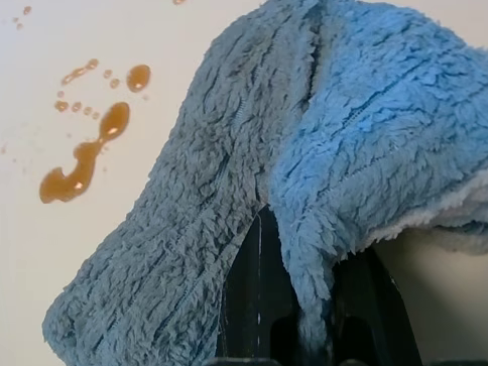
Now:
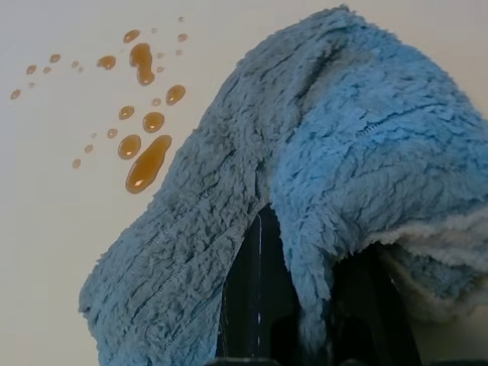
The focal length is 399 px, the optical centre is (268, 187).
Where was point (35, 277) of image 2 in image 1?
[108, 17]
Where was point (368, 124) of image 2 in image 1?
moved
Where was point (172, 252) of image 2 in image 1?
moved
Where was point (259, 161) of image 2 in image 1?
moved
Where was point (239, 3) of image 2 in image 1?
out of view
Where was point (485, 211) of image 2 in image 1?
moved
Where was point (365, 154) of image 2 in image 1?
moved
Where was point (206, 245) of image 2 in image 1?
moved
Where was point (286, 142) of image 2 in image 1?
moved
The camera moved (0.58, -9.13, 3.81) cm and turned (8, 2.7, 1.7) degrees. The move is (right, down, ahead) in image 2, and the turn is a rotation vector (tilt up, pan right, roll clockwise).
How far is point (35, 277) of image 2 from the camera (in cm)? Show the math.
Match in image 1: (108, 17)
Lens distortion: small
Corrected for the turn = (108, 17) rotated by (-8, -2.7, -1.7) degrees = (90, 82)
Shift in y = 82 - 277 = -195 px
Pixels from centre = 82 - 187 = -105 px
Depth = (focal length * move down - pixels from centre * move ahead) / shift = (399 * (-9.13) - (-105) * 3.81) / (-195) = (-3642.87 - (-400.05)) / (-195) = -3242.82 / (-195) = 16.6 cm
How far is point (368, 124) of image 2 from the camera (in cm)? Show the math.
Match in image 1: it moved, so can't triangulate
Estimated depth ~ 9.5 cm
